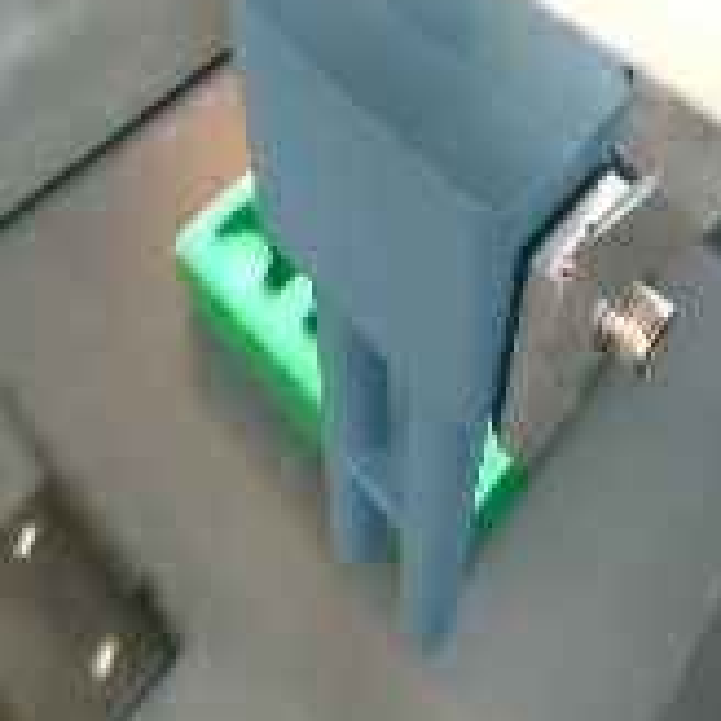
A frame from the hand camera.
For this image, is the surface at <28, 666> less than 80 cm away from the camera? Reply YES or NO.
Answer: YES
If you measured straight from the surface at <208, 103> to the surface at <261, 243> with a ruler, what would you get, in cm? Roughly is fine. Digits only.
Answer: 18
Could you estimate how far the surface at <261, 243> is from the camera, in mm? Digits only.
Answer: 439
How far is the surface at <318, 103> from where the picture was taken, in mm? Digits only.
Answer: 123
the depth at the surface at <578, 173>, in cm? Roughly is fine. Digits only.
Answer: 11
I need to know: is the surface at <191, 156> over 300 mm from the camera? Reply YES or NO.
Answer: YES
